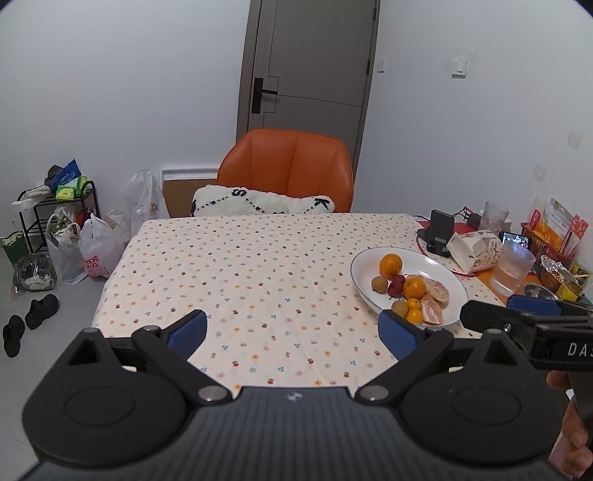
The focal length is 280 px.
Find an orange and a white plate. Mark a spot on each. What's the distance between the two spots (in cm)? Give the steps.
Orange: pixel (390, 265), depth ≈ 45.0 cm
White plate: pixel (441, 270), depth ≈ 45.3 cm
Offset across the image ≈ 10.7 cm
Depth offset = 45.3 − 45.0 = 0.3 cm
Distance = √(offset across the image² + depth offset²) = √(10.7² + 0.3²) = 10.7 cm
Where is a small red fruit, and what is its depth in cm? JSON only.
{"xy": [396, 286], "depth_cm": 41.7}
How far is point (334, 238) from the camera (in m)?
0.588
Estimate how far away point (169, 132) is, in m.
1.518
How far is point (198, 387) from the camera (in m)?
0.061
